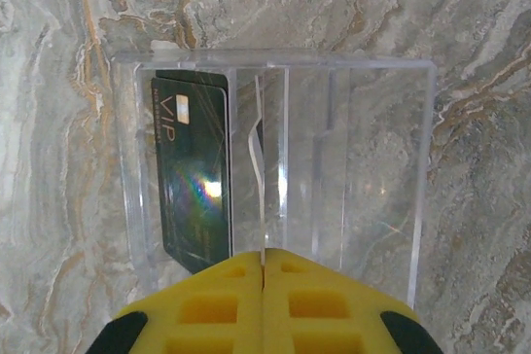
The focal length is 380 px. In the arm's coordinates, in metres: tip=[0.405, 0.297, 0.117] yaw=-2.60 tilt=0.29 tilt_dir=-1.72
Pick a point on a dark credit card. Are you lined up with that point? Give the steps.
Dark credit card: pixel (190, 108)
Going straight down, the gripper lands at: (233, 189)
Offset right in the picture: about -0.014 m
Offset up in the picture: about 0.028 m
Picture right, in the arm's axes = (cos(yaw), sin(yaw)) = (cos(-2.60), sin(-2.60)) = (-0.857, -0.516)
Picture up, in the arm's axes = (-sin(yaw), cos(yaw)) = (0.516, -0.857)
Move = offset right * picture right + offset up * picture up = -0.014 * (-0.857, -0.516) + 0.028 * (0.516, -0.857) = (0.026, -0.017) m
New position = tip + move = (0.405, 0.297) + (0.026, -0.017) = (0.431, 0.280) m
Distance to move = sqrt(0.026^2 + (-0.017)^2) = 0.031 m
Lined up (within 0.02 m)? 0.031 >= 0.02, so no
